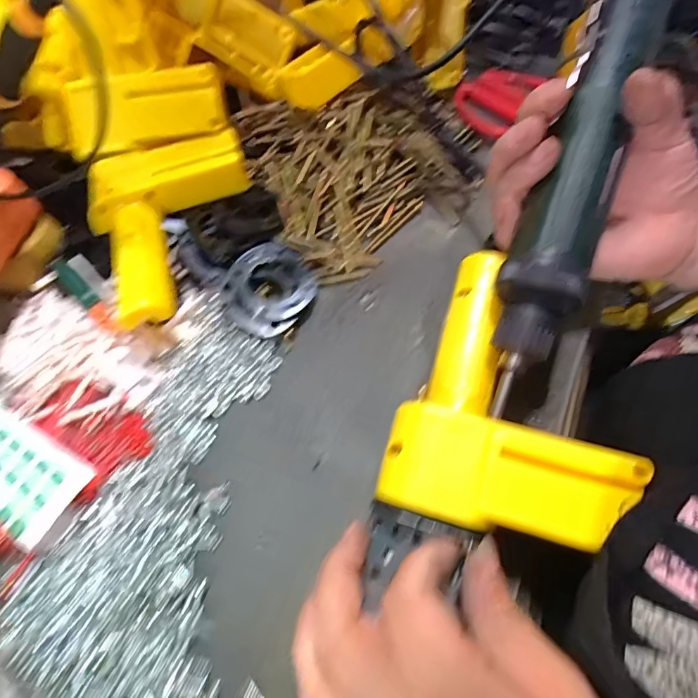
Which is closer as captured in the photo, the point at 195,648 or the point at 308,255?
the point at 195,648

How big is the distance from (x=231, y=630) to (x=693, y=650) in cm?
19.6

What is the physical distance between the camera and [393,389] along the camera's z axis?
27.3cm

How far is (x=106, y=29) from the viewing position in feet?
1.069

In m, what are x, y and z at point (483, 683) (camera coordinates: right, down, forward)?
(0.044, 0.109, 0.143)

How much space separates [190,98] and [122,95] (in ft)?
0.156

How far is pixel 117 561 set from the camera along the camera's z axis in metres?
0.223

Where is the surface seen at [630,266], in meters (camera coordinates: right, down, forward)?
(0.160, -0.047, 0.251)

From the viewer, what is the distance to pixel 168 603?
0.733ft

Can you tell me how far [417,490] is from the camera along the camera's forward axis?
0.195 meters

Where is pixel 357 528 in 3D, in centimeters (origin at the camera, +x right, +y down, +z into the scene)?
(0.4, 7.9, 19.3)

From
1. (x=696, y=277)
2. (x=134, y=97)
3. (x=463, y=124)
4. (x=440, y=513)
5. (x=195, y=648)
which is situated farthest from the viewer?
(x=463, y=124)

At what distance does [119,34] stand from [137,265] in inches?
7.70

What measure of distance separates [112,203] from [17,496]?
0.196 m

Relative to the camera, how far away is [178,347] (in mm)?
294

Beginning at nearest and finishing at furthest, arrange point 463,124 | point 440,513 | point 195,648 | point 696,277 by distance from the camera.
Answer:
1. point 440,513
2. point 195,648
3. point 696,277
4. point 463,124

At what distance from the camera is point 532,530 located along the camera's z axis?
7.38 inches

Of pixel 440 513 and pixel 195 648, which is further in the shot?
pixel 195 648

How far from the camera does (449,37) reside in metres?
0.394

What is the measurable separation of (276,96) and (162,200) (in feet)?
0.429

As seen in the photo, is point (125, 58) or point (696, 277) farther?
point (125, 58)

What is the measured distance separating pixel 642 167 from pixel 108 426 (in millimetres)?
339

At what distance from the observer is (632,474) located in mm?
192
